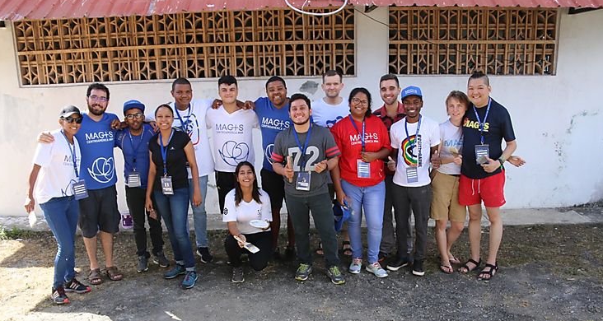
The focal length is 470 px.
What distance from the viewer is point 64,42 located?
560 centimetres

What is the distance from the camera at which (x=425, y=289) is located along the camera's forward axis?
3919mm

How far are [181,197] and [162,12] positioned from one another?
5.94ft

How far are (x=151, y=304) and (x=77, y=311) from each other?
0.55m

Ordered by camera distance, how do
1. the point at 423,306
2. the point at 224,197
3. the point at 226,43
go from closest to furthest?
1. the point at 423,306
2. the point at 224,197
3. the point at 226,43

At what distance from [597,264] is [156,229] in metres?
4.09

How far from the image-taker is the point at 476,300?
3722 millimetres

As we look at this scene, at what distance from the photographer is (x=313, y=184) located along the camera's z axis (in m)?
3.83

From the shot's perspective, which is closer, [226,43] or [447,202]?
[447,202]

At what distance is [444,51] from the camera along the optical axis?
5.68m

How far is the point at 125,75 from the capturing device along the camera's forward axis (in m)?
5.65

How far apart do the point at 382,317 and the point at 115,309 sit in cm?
205

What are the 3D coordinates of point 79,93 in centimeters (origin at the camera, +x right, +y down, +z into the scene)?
(-267, -81, 563)

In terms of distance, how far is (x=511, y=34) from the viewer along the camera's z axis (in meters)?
5.72

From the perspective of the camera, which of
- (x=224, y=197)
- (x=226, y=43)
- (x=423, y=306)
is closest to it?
(x=423, y=306)

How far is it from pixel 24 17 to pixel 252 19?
233 cm

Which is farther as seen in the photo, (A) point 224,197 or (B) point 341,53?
(B) point 341,53

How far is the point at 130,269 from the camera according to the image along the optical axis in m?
4.43

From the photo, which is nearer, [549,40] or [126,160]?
[126,160]

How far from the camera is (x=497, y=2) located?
462 cm

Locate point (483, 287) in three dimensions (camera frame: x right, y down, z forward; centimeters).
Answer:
(152, 106, 394)

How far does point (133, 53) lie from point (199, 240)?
98.1 inches

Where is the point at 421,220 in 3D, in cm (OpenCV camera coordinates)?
(102, 52, 404)
